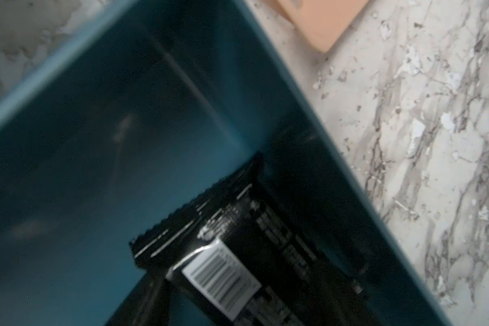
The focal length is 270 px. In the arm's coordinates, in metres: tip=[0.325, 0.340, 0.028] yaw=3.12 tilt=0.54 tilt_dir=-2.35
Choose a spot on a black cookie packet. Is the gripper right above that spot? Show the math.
Black cookie packet: at (238, 263)
Going straight down, the gripper lands at: (221, 257)
Error right in the picture ≈ -0.001 m
Error up in the picture ≈ 0.008 m (measured parallel to the ground, though from here the point appears below the landing spot)
Picture right, in the arm's axes = (cos(yaw), sin(yaw)) = (cos(3.12), sin(3.12)) = (-1.000, 0.022)
Picture up, in the arm's axes = (-sin(yaw), cos(yaw)) = (-0.022, -1.000)
Move = error right × picture right + error up × picture up = -0.001 × (-1.000, 0.022) + 0.008 × (-0.022, -1.000) = (0.001, -0.008) m
New position = tip + move = (0.325, 0.340) + (0.001, -0.008) = (0.326, 0.332) m
Distance to move = √(0.001² + (-0.008)²) = 0.008 m
Lined up (within 0.02 m)? 0.008 < 0.02, so yes
